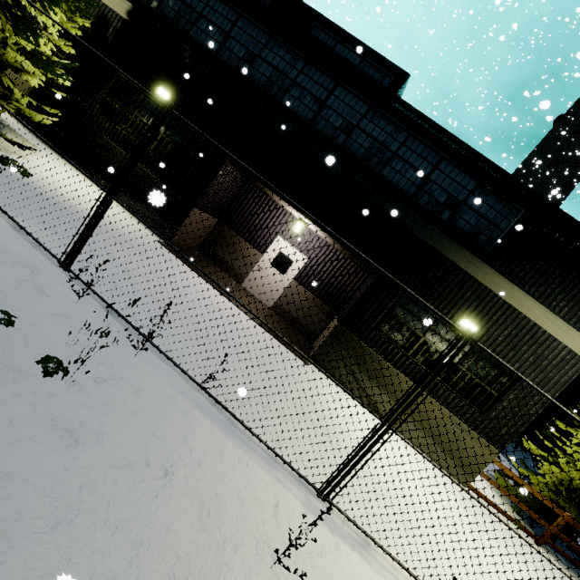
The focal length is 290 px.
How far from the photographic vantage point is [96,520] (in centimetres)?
223

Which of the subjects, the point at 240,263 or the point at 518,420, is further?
the point at 240,263

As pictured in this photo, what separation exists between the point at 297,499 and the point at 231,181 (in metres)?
9.69

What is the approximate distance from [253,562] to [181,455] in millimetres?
1223

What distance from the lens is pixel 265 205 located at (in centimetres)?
1123

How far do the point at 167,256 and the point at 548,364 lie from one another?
451 inches

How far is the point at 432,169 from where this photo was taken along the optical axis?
8.55 metres

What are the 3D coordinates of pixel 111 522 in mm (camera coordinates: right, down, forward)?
(-1400, 1827, 2279)

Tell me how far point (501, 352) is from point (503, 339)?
1.31 ft

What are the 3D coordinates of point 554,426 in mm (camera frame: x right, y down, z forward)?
(13828, 7139, 15180)

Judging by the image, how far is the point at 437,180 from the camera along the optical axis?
8547mm

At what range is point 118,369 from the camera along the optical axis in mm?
3668

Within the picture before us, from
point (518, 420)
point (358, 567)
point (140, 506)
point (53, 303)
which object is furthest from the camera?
point (518, 420)

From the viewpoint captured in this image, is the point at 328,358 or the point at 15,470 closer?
the point at 15,470

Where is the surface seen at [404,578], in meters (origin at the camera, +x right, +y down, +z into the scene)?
(1.54, 3.87, 3.89)

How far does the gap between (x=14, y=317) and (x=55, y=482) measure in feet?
6.37

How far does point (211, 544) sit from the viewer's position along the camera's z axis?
263 centimetres

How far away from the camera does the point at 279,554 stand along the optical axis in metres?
3.00

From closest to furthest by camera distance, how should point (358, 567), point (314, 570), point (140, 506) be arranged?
point (140, 506) < point (314, 570) < point (358, 567)

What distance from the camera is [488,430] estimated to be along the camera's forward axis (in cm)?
851

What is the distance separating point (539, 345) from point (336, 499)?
7746 mm

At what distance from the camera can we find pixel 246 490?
11.1ft
